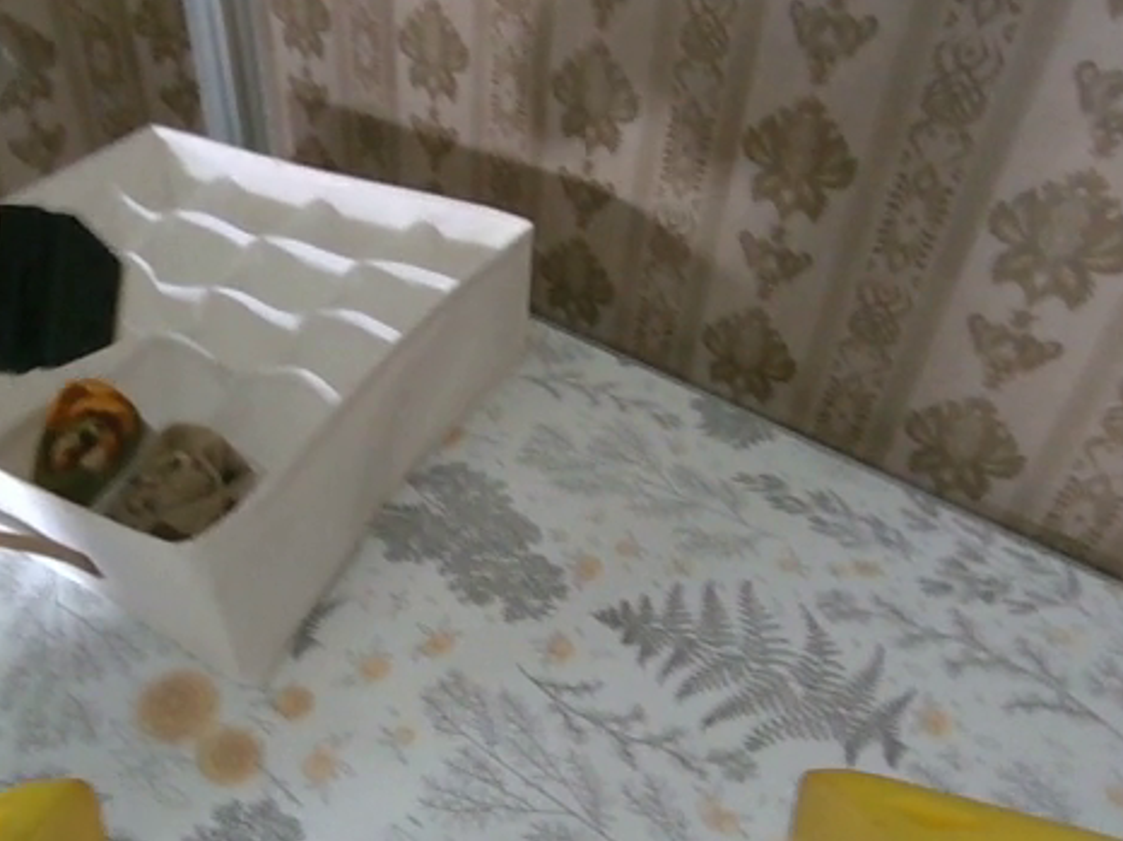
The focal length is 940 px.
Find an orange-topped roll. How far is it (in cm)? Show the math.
Location: (87, 437)
Edges: (46, 421), (128, 462)
Span in pixels = √((128 − 46)² + (462 − 421)²) = 92 px
Physical span ≈ 4.7 cm
Depth = focal length × physical span ÷ span in pixels = 940 × 4.7 ÷ 92 = 48.0 cm
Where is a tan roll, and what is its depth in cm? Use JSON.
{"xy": [186, 478], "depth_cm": 44.5}
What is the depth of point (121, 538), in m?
0.415
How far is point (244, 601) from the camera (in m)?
0.433
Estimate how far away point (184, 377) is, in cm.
53.3
